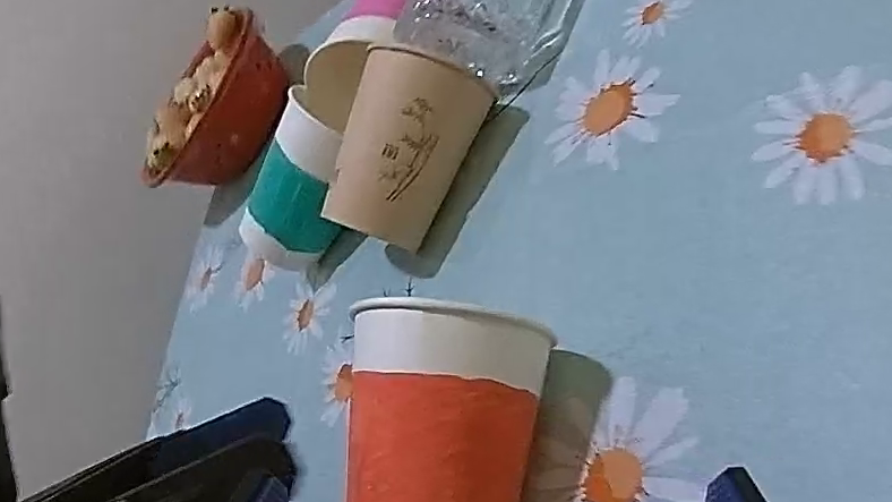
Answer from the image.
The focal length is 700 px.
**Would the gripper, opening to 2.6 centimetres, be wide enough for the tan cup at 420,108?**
no

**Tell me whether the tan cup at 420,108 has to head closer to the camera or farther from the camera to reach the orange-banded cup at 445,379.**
closer

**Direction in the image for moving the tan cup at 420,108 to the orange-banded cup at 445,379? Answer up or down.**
down

